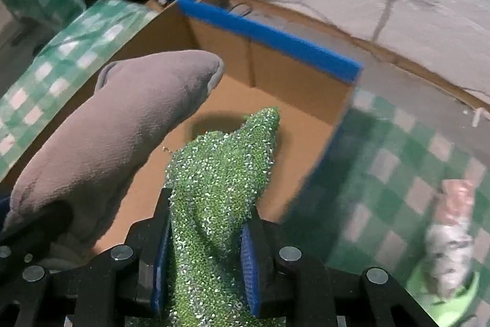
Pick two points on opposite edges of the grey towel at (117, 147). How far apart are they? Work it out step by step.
Real span ≈ 5.5 cm
Endpoints: (70, 113), (143, 166)
Apparent span = sqrt((143 - 70)^2 + (166 - 113)^2) = 90 px
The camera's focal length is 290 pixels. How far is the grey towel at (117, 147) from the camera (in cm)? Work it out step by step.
Distance = focal length * real span / apparent span = 290 * 5.5 / 90 = 17.7 cm
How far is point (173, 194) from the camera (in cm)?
12.0
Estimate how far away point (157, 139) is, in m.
0.18
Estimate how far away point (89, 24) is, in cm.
50.3
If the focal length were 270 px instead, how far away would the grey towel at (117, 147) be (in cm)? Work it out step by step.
Distance = focal length * real span / apparent span = 270 * 5.5 / 90 = 16.5 cm
